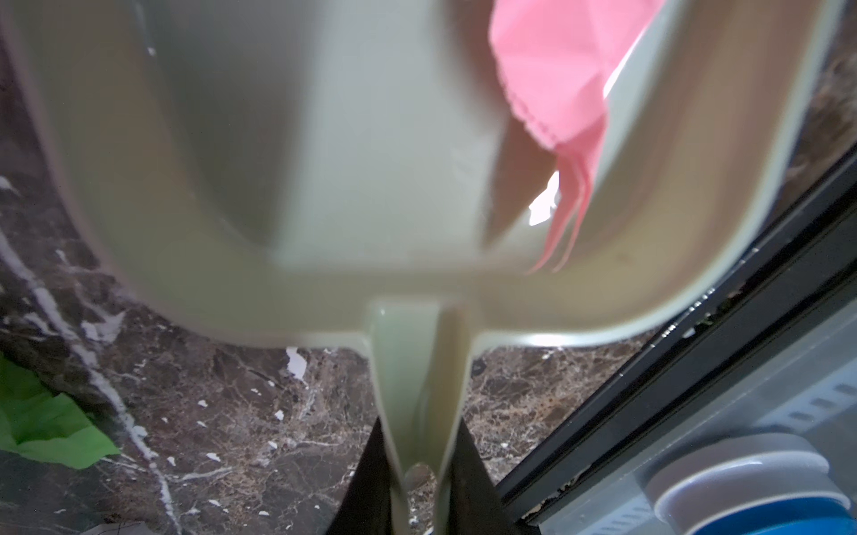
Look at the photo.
horizontal and vertical fingertip correction for the dustpan (cm): 3.2 to the left, then 7.7 up
forward reach from fingertips to the dustpan (cm): 1.5
